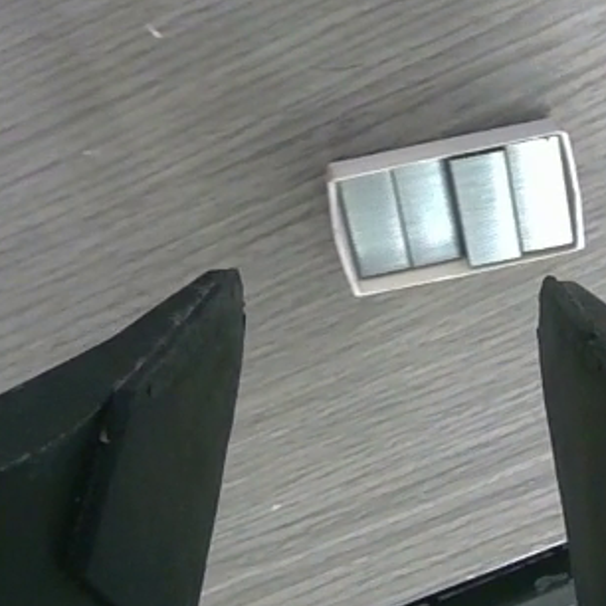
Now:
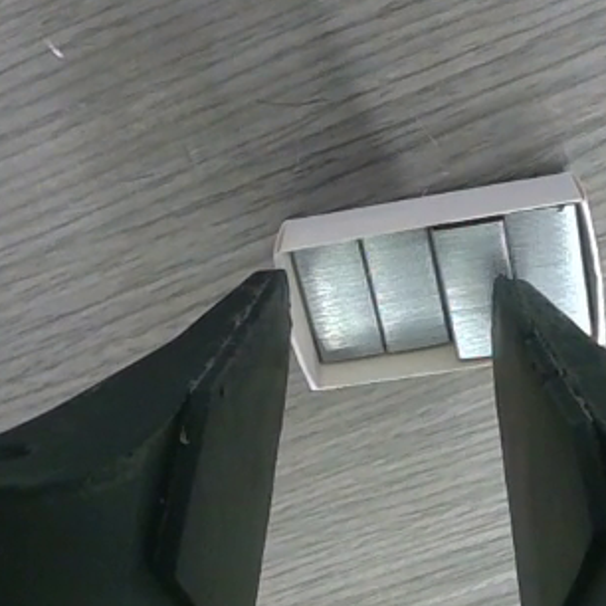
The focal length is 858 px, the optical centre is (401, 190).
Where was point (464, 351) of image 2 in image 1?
[474, 260]
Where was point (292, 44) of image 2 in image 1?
[336, 22]
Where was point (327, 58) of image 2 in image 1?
[363, 32]
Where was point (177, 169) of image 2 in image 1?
[246, 124]
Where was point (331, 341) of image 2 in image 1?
[366, 259]
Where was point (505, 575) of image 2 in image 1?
[514, 468]
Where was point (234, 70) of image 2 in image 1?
[292, 43]
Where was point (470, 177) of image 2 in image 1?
[474, 123]
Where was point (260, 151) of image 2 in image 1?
[311, 107]
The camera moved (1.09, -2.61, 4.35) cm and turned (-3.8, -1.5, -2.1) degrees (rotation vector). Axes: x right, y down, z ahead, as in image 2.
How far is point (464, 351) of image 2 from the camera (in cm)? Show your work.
In image 1: (474, 260)
Lens distortion: small
Without the rotation = (474, 260) rotated by (3.8, 1.5, 2.1) degrees = (495, 206)
Shift in y = 206 - 351 = -145 px
Pixels from centre = 206 - 190 = 16 px
Depth = (focal length * move down - pixels from centre * move ahead) / shift = (858 * (-2.61) - 16 * 4.35) / (-145) = (-2239.38 - 69.6) / (-145) = -2308.98 / (-145) = 15.9 cm
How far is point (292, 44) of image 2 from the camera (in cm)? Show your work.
In image 1: (336, 22)
Lens distortion: small
Without the rotation = (336, 22) rotated by (3.8, 1.5, 2.1) degrees = (365, -40)
Shift in y = -40 - 44 = -84 px
Pixels from centre = -40 - 190 = -230 px
Depth = (focal length * move down - pixels from centre * move ahead) / shift = (858 * (-2.61) - (-230) * 4.35) / (-84) = (-2239.38 - (-1000.5)) / (-84) = -1238.88 / (-84) = 14.7 cm
